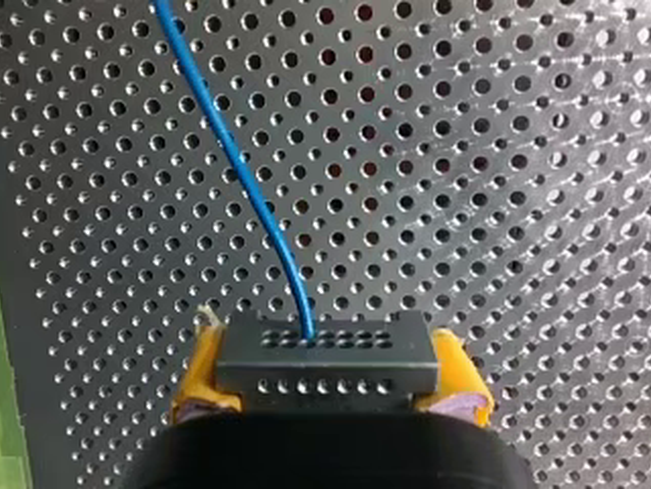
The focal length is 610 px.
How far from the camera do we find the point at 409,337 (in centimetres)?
11.9

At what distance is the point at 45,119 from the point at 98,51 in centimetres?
5.2

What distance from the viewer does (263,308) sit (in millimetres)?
376

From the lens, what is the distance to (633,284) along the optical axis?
0.348 m

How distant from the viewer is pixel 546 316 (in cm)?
35.9

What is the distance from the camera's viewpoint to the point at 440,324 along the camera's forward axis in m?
0.367

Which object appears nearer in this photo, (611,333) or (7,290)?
(611,333)

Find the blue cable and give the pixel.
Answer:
[241,174]

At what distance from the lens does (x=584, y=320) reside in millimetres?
358

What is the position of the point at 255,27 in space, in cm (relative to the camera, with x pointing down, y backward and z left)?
(-11.7, -33.5, 3.8)

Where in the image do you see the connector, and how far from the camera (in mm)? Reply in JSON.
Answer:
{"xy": [328, 359], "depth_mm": 112}

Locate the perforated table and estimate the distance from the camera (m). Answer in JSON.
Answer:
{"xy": [546, 204], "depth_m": 0.340}

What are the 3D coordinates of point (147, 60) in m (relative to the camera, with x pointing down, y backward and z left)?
(-0.101, -0.339, 0.098)

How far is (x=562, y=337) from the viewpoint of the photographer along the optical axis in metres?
0.362

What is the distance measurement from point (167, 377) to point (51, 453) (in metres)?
0.110

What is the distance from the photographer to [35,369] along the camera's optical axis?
0.406m

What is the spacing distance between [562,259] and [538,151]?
63 mm

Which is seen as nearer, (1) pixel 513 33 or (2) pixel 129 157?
(1) pixel 513 33

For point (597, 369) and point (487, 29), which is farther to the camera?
point (597, 369)

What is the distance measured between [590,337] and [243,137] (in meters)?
0.232
